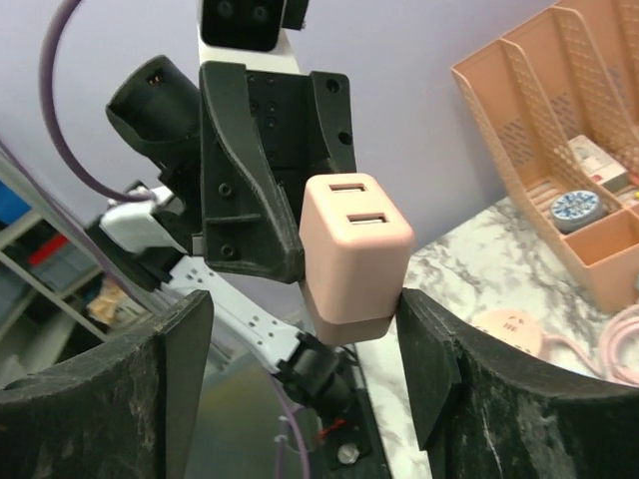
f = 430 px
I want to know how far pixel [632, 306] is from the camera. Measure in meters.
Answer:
The camera is 0.488 meters from pixel [632, 306].
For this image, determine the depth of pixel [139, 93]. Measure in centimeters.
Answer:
Roughly 27.0 centimeters.
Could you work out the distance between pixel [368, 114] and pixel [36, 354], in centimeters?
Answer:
It's about 240.4 centimeters.
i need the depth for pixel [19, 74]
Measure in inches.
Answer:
25.2 inches or so.
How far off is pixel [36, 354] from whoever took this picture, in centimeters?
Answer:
Approximately 232.9 centimeters.
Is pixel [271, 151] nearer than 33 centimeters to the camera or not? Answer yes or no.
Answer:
yes
